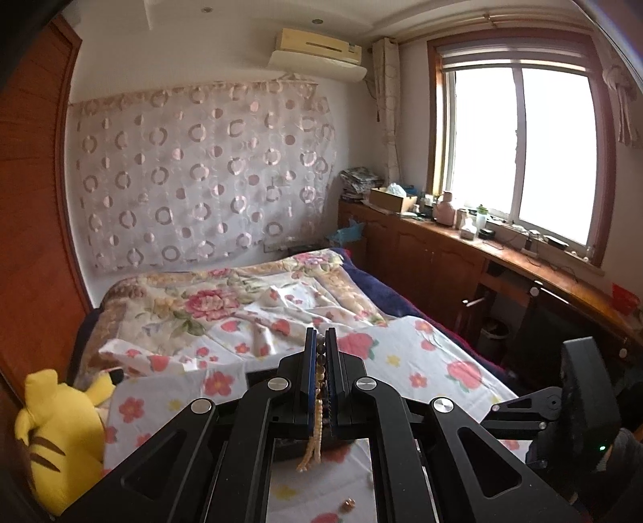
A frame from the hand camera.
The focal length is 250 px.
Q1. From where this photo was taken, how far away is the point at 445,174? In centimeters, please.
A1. The depth is 181.8 cm.

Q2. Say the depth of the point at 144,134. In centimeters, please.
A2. I'd estimate 129.9 cm.

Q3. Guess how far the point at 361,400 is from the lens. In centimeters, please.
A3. I'd say 7.2 cm.

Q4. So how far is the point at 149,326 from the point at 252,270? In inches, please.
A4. Roughly 26.3 in in a straight line.

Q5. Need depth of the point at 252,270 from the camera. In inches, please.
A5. Roughly 53.8 in from the viewpoint.

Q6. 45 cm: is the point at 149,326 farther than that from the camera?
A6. yep

